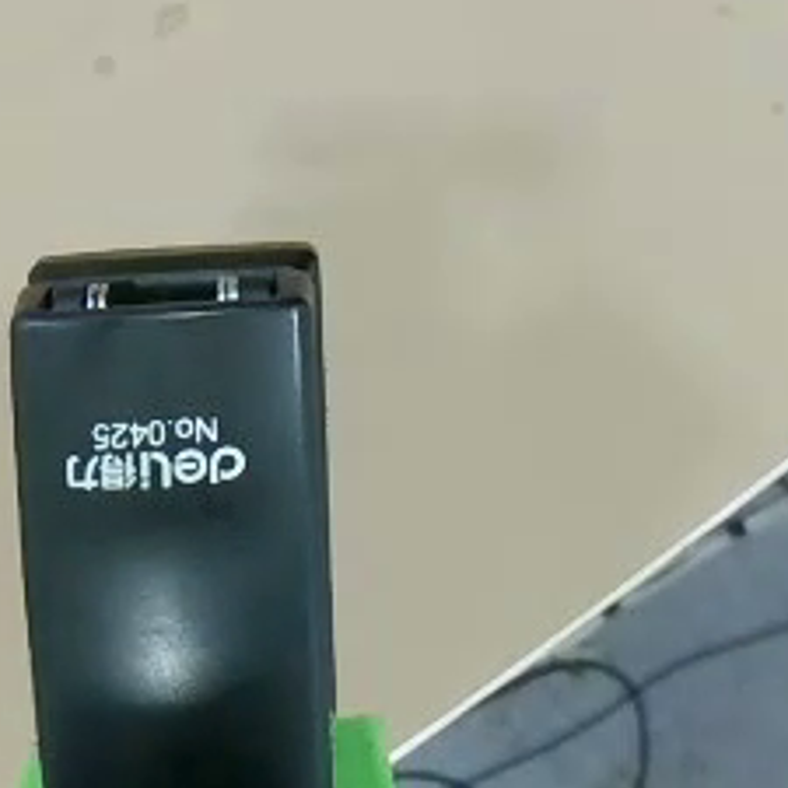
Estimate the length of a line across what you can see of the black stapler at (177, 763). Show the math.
Physical size ≈ 2.6 cm
Edges: (43, 770), (330, 757)
Size in the image = sqrt((330 - 43)^2 + (770 - 757)^2) = 287 px
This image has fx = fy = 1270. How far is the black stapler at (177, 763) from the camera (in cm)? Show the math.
Distance from the camera = focal length * physical size / size in the image = 1270 * 2.6 / 287 = 11.5 cm
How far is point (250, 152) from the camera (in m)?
0.351
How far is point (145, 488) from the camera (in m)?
0.108
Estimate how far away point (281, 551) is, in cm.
10.9
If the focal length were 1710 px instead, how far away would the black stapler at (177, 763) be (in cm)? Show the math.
Distance from the camera = focal length * physical size / size in the image = 1710 * 2.6 / 287 = 15.5 cm
